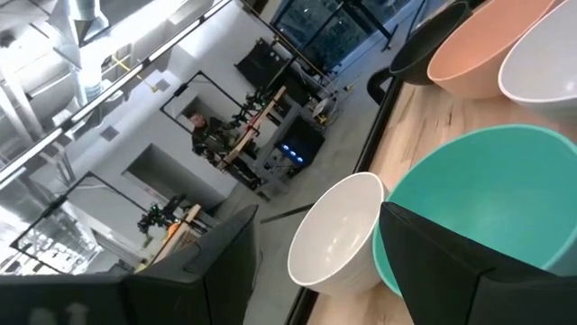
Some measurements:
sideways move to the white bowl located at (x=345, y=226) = right by 62 mm
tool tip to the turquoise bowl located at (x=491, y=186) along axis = 130 mm
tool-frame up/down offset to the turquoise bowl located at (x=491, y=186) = down by 46 mm
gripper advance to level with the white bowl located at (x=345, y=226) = 245 mm
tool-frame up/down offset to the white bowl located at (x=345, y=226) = down by 155 mm
